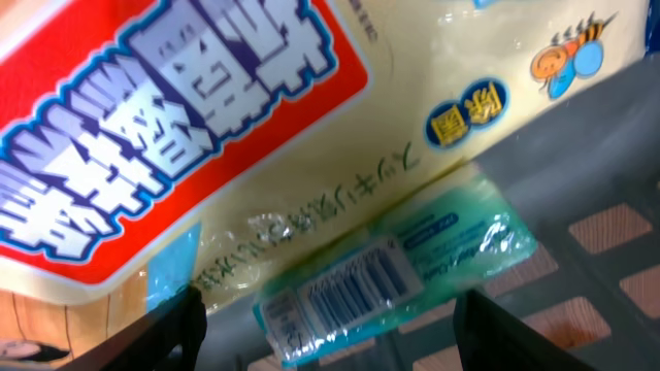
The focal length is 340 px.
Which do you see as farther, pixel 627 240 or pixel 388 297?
pixel 627 240

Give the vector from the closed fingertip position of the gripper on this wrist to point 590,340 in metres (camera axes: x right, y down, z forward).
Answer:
(0.077, 0.012, 0.002)

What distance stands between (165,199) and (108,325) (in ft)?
0.160

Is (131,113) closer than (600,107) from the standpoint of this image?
Yes

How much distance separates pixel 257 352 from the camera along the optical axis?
148 mm

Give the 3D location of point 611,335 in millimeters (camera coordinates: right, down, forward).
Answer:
(81, 43, 96)

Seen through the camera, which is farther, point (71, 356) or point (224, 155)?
point (71, 356)

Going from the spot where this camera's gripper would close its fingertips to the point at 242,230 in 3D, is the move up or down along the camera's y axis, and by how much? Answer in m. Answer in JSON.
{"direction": "up", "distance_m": 0.023}

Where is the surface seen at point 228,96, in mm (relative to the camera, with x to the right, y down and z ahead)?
(-20, -17, 64)

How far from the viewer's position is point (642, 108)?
0.105 metres

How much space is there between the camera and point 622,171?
0.367 ft

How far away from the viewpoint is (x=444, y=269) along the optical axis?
8.0cm

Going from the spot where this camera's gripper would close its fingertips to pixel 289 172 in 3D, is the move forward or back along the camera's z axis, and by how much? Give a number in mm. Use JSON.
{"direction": "back", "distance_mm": 19}

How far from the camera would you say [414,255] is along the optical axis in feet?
0.267

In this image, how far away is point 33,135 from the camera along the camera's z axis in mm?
62

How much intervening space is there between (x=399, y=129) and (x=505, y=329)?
0.155 feet

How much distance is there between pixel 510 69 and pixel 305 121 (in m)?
0.044

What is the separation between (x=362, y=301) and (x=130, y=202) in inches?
2.32

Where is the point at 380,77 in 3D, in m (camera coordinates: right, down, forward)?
(0.010, -0.022, 0.066)

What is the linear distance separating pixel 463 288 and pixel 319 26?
67mm

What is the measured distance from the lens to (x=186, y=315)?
0.276 feet

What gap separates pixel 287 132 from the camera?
0.070 metres

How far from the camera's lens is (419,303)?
8.1 centimetres

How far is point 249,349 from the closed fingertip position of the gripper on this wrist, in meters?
0.074

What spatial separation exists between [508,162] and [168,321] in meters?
0.110
